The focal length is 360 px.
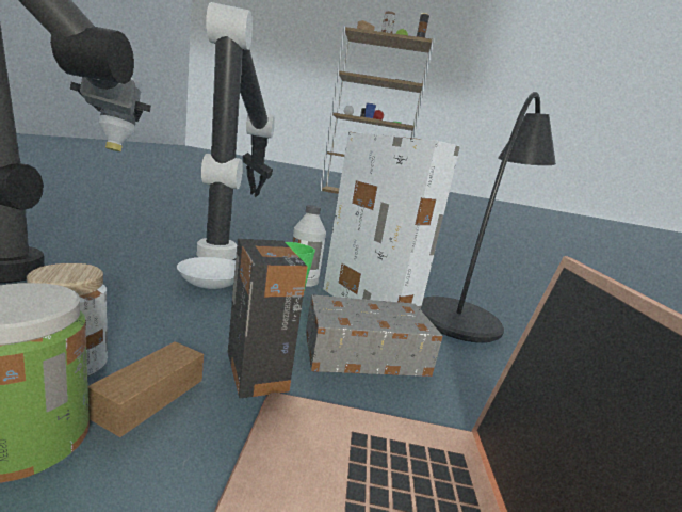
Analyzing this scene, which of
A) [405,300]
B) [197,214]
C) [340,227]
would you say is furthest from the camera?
[197,214]

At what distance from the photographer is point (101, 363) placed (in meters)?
0.396

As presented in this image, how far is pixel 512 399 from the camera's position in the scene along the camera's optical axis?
33.5 cm

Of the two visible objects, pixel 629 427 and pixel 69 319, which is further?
pixel 69 319

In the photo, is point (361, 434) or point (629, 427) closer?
point (629, 427)

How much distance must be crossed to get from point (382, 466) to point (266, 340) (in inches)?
6.42

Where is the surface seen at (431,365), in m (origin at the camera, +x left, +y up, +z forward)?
(-0.122, -0.148, 0.491)

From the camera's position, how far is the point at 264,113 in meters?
0.962

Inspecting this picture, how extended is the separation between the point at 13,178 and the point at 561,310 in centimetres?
71.2

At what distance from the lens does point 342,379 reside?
459 mm

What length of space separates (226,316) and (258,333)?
211 millimetres

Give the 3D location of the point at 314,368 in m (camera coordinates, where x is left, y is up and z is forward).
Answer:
(0.033, -0.143, 0.463)

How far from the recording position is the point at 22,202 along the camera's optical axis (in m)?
0.546

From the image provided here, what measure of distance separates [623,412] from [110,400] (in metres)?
0.386

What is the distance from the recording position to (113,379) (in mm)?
341

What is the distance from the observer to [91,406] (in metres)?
0.330

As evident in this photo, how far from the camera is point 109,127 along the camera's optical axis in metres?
0.777
